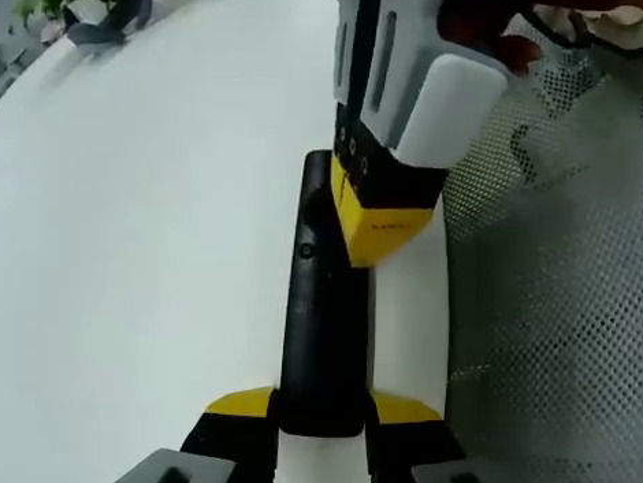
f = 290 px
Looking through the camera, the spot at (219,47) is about 261 millimeters away.
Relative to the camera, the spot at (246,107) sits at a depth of 208 millimeters.
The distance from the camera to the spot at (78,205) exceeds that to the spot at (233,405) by 84 millimeters.
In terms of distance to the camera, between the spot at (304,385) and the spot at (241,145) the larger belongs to the spot at (241,145).
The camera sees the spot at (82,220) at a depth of 164 millimeters.
